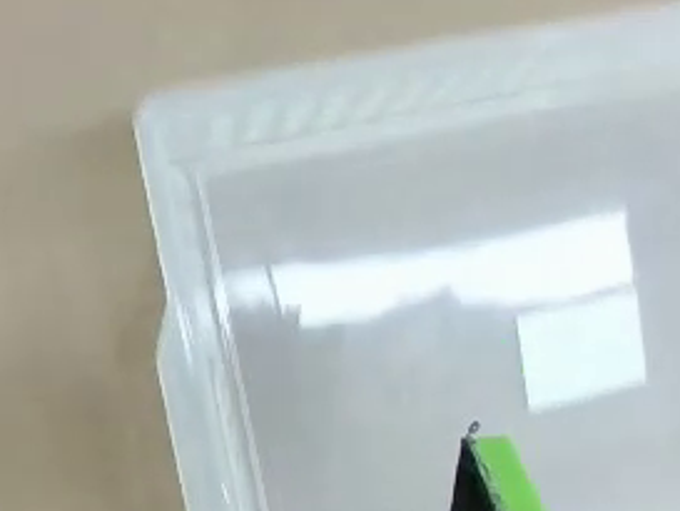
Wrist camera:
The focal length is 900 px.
> Quick one: depth of the surface at (402, 38)? [inches]
12.6 inches.
> What's the straight distance from the surface at (70, 459) over to the surface at (85, 56)? [inches]
5.6 inches.
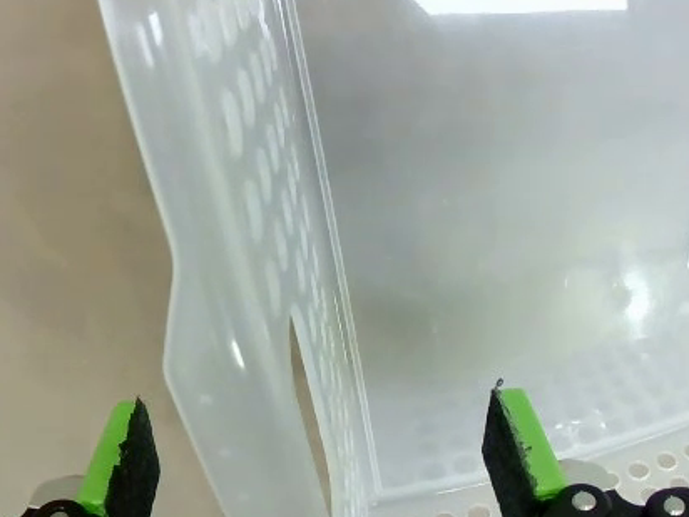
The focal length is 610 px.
> Quick one: depth of the surface at (22, 256)? [inches]
5.7 inches.
> What's the straight distance from the surface at (278, 442) over to the surface at (22, 256)? [inches]
3.9 inches.
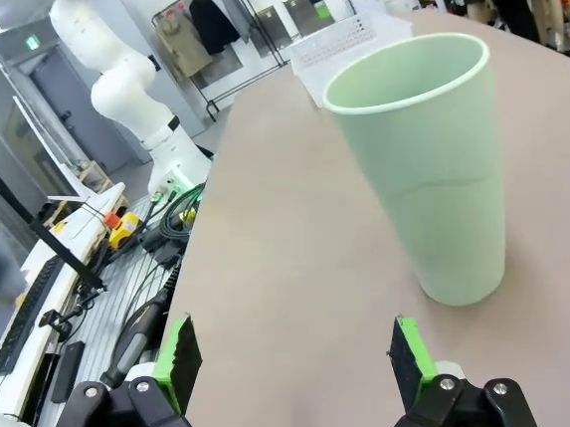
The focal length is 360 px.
> Quick one: depth of the surface at (337, 130)? [inches]
19.9 inches.
> What's the straight distance from the surface at (337, 130) over to the surface at (253, 43)? [inches]
142.7 inches.
